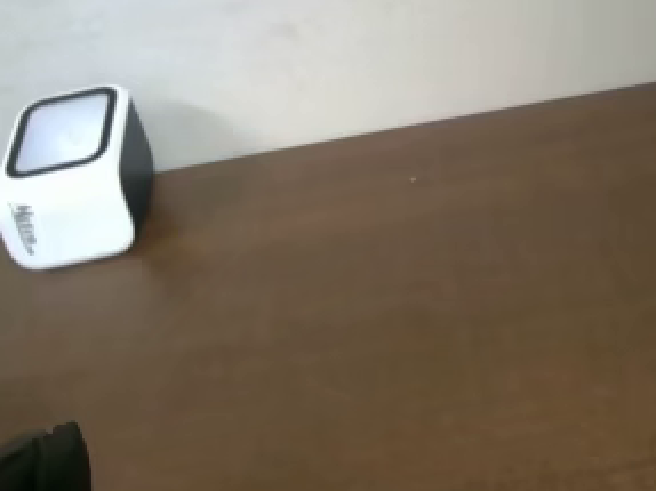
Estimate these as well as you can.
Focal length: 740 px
Which is the far one, the surface at (488,286) or the surface at (94,42)?

The surface at (94,42)

Which is the far one, the surface at (437,172) or the surface at (101,366)?

The surface at (437,172)

Range to the surface at (510,147)? Write numbers in words.

Fifty-four centimetres

Less than 40 centimetres between the lens and the surface at (581,62)? Return a boolean.

False

How far does the surface at (378,161) lie from the point of view of this shot? Write numbers in words.

Fifty-eight centimetres

I'm wondering how far the surface at (581,62) is from the surface at (378,161). Write numbers in words.

Nineteen centimetres

